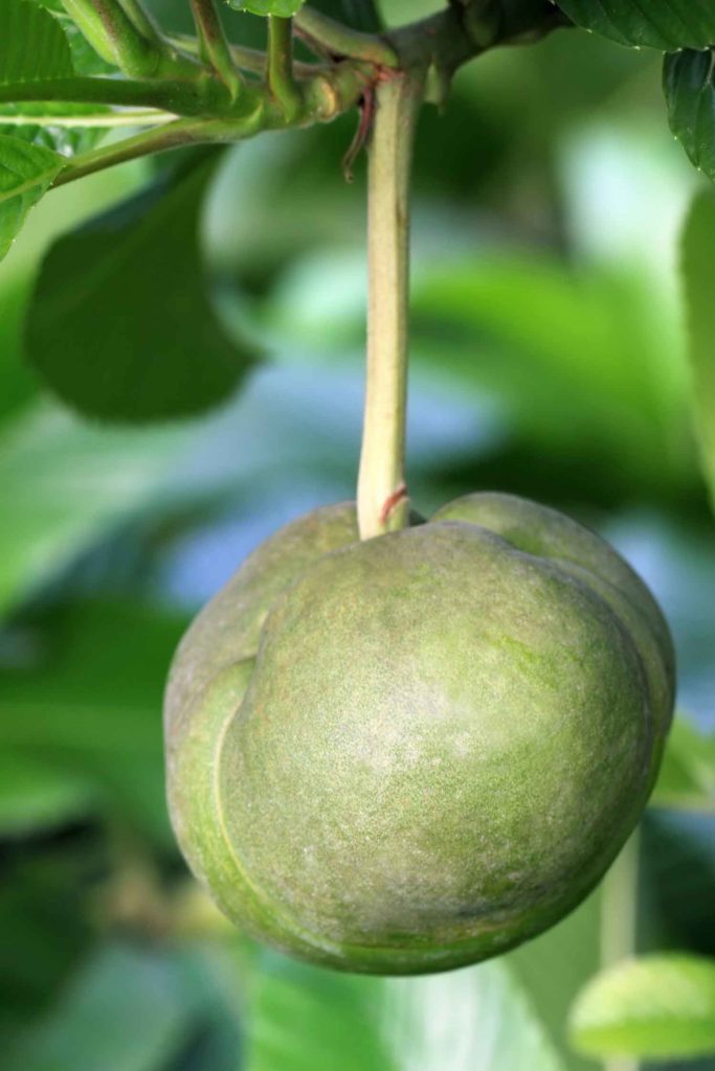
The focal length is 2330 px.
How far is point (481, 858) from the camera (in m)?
0.41
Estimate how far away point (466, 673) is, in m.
0.40
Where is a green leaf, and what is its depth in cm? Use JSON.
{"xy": [136, 311], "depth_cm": 59.0}
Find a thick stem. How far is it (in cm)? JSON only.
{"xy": [387, 308], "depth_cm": 42.9}
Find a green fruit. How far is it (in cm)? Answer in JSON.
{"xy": [415, 733], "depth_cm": 40.1}
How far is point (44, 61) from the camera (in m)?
0.41
